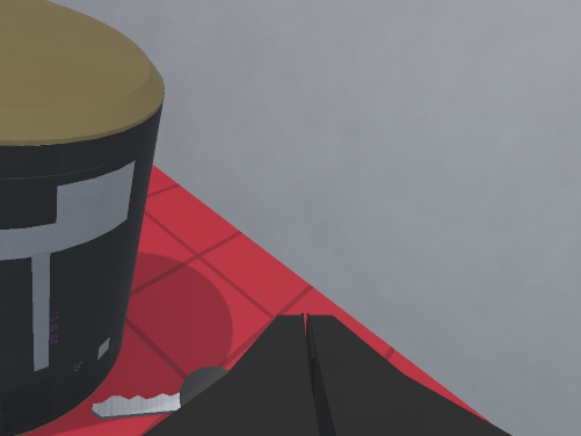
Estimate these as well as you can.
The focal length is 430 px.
- Which is more close to camera, the key near column 160, row 401 or the can near column 64, row 203?
- The can.
- How far back from the lens is the surface at column 335, row 135?
- 47.0 centimeters.
- What's the distance to the surface at column 429, row 362 from the camera position?
- 50.1 centimeters.
- Tell which is farther away: the surface at column 364, row 28 or the surface at column 226, row 164.
- The surface at column 226, row 164.
- what's the gap in depth from the surface at column 510, row 22 to the surface at column 404, row 73
- 6.0 centimeters.
- Is the surface at column 484, row 266 more than 19 centimeters from where the picture was taken?
- Yes.
